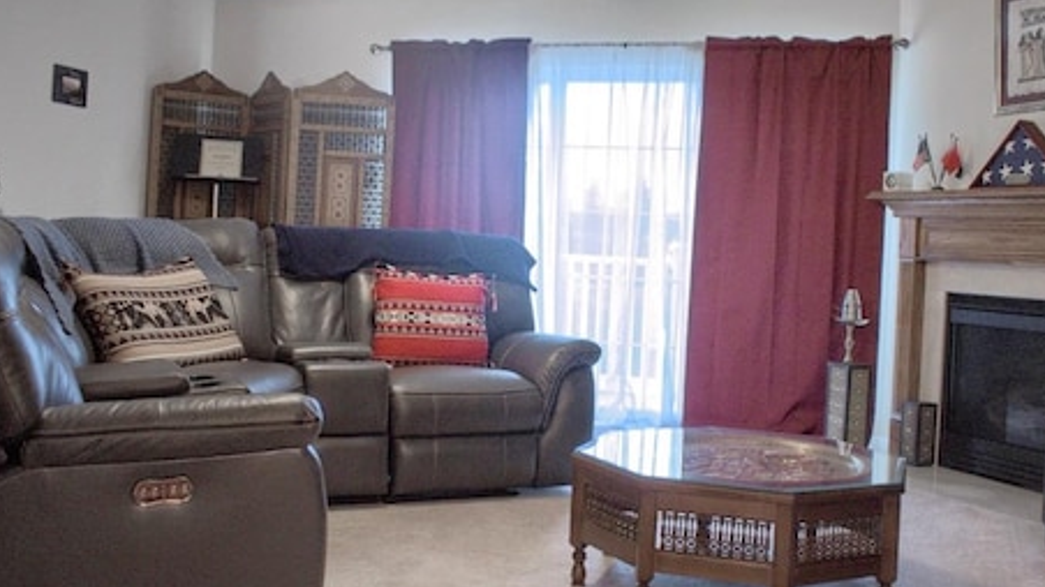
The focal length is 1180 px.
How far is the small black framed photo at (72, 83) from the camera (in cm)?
551.2
